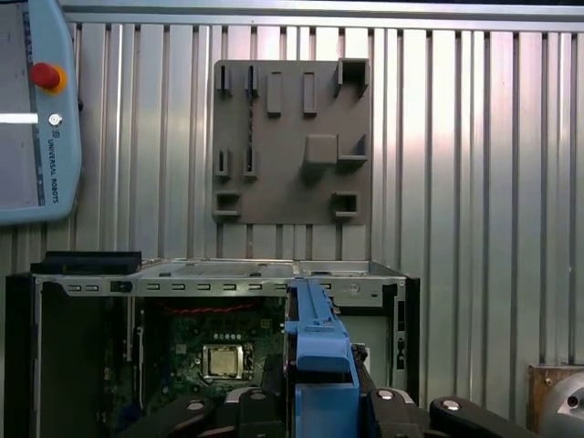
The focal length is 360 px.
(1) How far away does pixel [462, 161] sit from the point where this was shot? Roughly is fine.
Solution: 484 millimeters
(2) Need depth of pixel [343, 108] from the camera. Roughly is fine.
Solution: 476 millimeters
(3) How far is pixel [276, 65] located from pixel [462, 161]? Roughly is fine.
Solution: 280 millimeters
